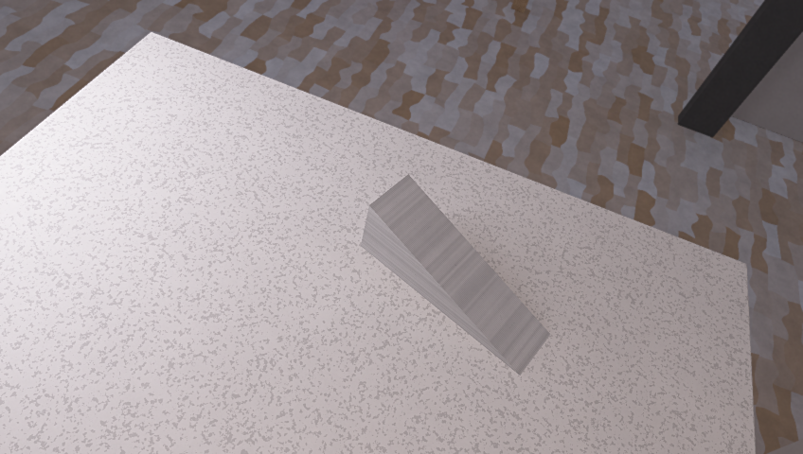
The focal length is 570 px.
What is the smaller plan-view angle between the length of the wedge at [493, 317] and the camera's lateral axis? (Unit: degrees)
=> 40
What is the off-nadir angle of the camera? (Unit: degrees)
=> 38
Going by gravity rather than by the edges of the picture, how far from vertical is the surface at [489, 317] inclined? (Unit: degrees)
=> 72
